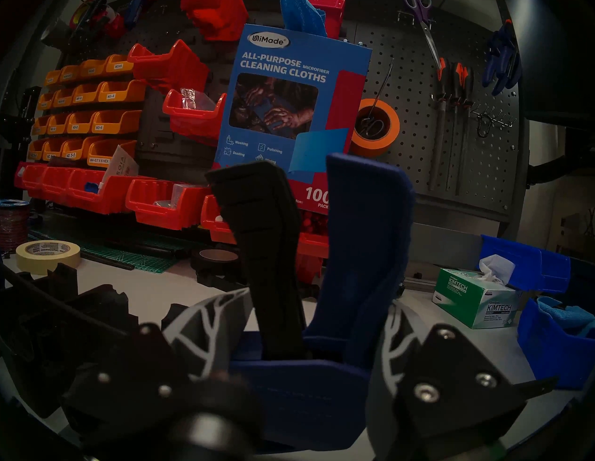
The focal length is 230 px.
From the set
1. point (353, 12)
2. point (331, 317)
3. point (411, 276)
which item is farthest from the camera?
point (411, 276)

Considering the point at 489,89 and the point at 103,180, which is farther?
the point at 489,89

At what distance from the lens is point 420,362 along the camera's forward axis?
0.067 m

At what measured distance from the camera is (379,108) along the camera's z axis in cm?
44.4

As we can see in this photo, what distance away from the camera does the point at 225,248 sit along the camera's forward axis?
525 mm

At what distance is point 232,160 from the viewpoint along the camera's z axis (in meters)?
0.308

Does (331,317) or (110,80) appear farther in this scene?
(110,80)

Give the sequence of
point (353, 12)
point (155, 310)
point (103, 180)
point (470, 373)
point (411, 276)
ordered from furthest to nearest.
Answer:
point (411, 276) → point (353, 12) → point (103, 180) → point (155, 310) → point (470, 373)

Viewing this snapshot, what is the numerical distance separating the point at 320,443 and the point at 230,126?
337mm

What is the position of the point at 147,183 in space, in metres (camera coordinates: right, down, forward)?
(-0.268, -0.084, 0.381)

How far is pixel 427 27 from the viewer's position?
37.3 cm

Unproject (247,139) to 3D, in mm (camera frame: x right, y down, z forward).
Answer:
(-68, -124, 302)

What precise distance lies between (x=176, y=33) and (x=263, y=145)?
50.3 centimetres

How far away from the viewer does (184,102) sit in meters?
0.373

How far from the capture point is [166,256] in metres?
0.447

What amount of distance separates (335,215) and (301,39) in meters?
0.313

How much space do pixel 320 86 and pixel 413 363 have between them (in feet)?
1.044

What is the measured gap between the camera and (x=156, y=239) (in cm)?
54.6

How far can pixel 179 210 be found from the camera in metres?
0.344

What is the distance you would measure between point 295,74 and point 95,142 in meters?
0.512

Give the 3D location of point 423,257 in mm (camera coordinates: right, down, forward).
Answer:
(277, 60, 489)

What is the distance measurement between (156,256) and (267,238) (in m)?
0.459

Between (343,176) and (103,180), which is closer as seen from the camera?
(343,176)
